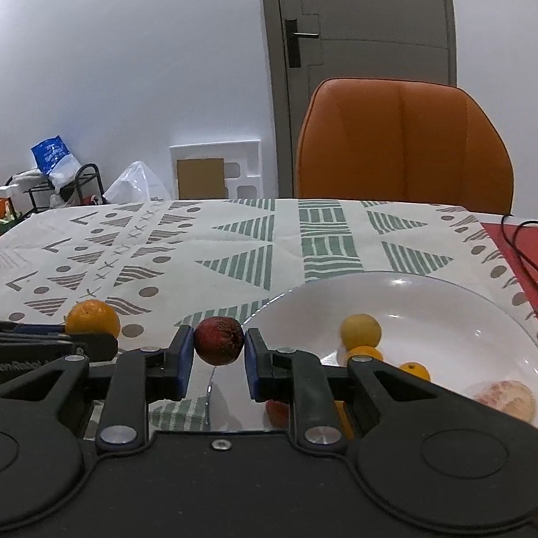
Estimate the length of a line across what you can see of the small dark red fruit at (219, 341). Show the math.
Actual span ≈ 2.0 cm
Opposite edges: (219, 316), (219, 366)
Apparent span = 366 - 316 = 50 px
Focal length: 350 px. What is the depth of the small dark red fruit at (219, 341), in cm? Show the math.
Distance from the camera = focal length * actual span / apparent span = 350 * 2.0 / 50 = 14.0 cm
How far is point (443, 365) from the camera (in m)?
0.191
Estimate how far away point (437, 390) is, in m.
0.065
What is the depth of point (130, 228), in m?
0.452
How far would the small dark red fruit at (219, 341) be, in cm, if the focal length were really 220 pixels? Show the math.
Distance from the camera = focal length * actual span / apparent span = 220 * 2.0 / 50 = 8.8 cm
